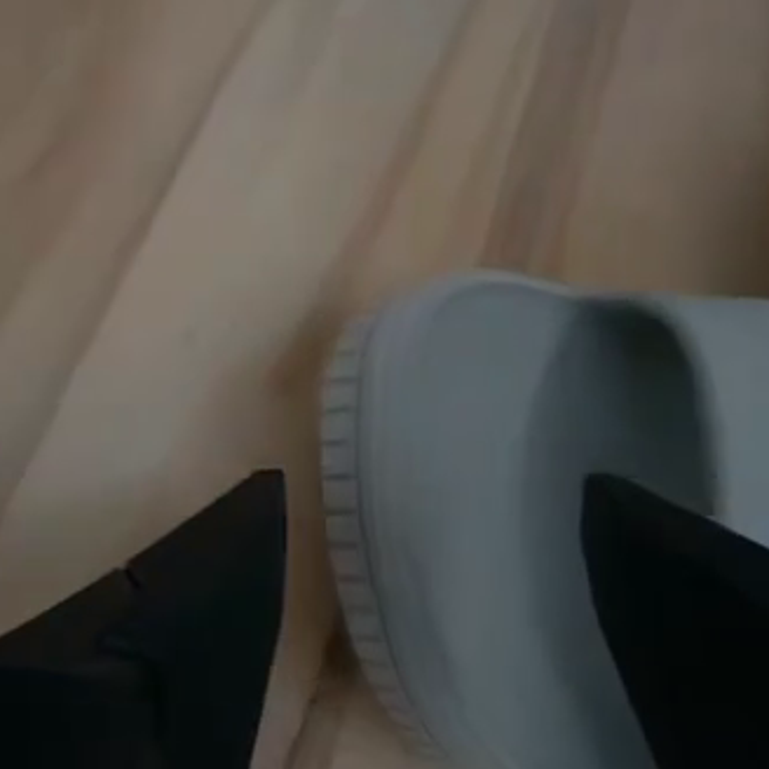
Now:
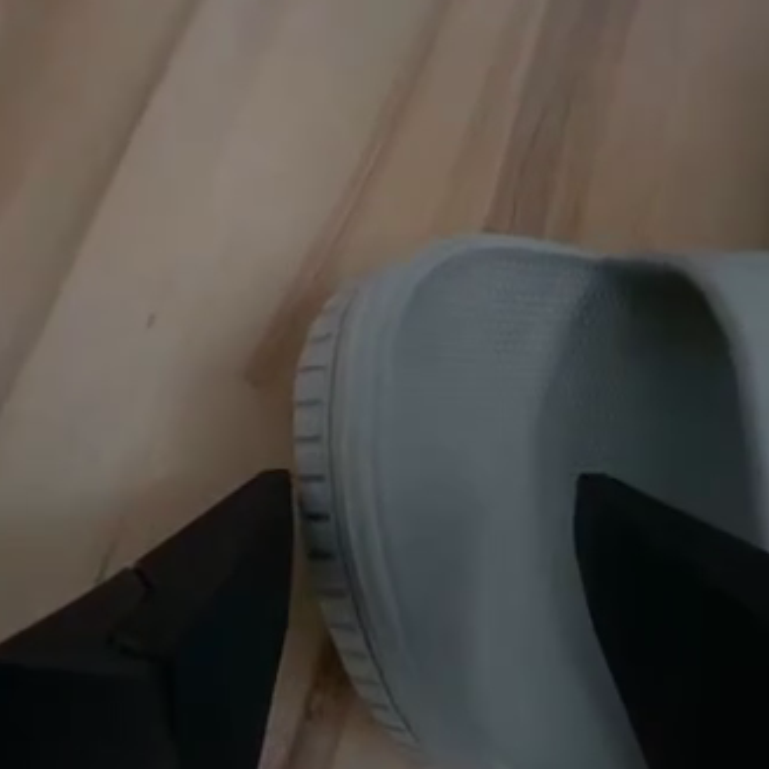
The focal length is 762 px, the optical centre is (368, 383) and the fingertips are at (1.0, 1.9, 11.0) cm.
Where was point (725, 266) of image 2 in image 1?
[692, 309]
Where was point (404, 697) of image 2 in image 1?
[412, 679]
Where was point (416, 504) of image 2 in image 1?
[428, 501]
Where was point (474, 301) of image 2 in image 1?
[479, 326]
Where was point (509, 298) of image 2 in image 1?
[508, 326]
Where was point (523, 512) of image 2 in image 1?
[514, 517]
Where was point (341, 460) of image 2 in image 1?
[367, 461]
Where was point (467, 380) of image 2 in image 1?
[471, 395]
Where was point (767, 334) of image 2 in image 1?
[727, 367]
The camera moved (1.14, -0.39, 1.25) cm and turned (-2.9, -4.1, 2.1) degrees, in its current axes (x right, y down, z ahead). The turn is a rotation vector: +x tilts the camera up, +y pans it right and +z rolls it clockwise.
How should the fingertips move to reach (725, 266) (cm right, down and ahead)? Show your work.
Match in image 1: (692, 309)
Lens distortion: small
Without the rotation = (692, 309) rotated by (2.9, 4.1, -2.1) degrees = (757, 253)
Shift in x = 757 − 725 = 32 px
Pixels from centre = 757 − 368 = 389 px
Depth = (focal length × move right − pixels from centre × move ahead) / shift = (762 × 1.14 − 389 × 1.25) / 32 = (868.68 − 486.25) / 32 = 382.43 / 32 = 12.0 cm
Right of the camera = (x − centre x) × depth / focal length = (725 − 368) × 12.0 / 762 = 5.6 cm
Down from the camera = (y − centre y) × depth / focal length = (266 − 383) × 12.0 / 762 = -1.8 cm
Offset = (right, down, depth) − fingertips = (5.6, -1.8, 12.0) − (1.0, 1.9, 11.0) = (4.6, -3.7, 1.0) cm
Between the fingers? no
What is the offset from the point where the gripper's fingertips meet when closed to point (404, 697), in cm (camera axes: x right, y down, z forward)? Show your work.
Match in image 1: (412, 679)
Lens distortion: small
Without the rotation = (412, 679) rotated by (2.9, 4.1, -2.1) degrees = (476, 635)
Shift in x = 476 − 404 = 72 px
Pixels from centre = 476 − 368 = 108 px
Depth = (focal length × move right − pixels from centre × move ahead) / shift = (762 × 1.14 − 108 × 1.25) / 72 = (868.68 − 135) / 72 = 733.68 / 72 = 10.2 cm
Right of the camera = (x − centre x) × depth / focal length = (404 − 368) × 10.2 / 762 = 0.5 cm
Down from the camera = (y − centre y) × depth / focal length = (697 − 383) × 10.2 / 762 = 4.2 cm
Offset = (right, down, depth) − fingertips = (0.5, 4.2, 10.2) − (1.0, 1.9, 11.0) = (-0.5, 2.3, -0.8) cm
Between the fingers? no
